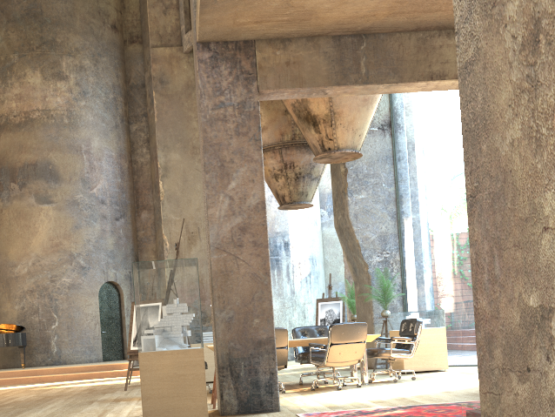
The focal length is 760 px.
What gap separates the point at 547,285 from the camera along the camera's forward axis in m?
1.07

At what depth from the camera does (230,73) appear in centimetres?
822

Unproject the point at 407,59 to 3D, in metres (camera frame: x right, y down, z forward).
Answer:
(1.34, -1.51, 8.47)

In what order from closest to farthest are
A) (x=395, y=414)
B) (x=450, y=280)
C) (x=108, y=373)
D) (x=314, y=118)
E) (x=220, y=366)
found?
(x=395, y=414)
(x=220, y=366)
(x=314, y=118)
(x=108, y=373)
(x=450, y=280)

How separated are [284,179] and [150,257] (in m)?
7.24

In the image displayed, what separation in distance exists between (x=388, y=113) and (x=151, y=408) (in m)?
9.78

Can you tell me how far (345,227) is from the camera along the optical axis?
15.2 m

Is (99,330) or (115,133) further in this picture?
(115,133)

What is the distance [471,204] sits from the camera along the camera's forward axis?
52.9 inches

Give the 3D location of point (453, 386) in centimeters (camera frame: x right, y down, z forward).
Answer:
(221, 221, 953)

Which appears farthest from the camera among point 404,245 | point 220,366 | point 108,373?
point 404,245

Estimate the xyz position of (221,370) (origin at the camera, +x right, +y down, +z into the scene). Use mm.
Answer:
(-569, 1648, 7692)

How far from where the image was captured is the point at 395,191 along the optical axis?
15.0m

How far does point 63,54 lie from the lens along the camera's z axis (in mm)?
21934

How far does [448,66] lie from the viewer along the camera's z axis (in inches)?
335

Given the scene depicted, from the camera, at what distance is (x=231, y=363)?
25.3ft

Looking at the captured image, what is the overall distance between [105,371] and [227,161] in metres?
11.6

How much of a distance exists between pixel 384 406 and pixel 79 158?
1582 centimetres

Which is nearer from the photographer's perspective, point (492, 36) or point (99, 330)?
point (492, 36)

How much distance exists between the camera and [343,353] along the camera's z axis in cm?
1006

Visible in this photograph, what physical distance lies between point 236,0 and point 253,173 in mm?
1678

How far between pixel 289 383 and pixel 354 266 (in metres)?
4.15

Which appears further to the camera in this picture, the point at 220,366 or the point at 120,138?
the point at 120,138
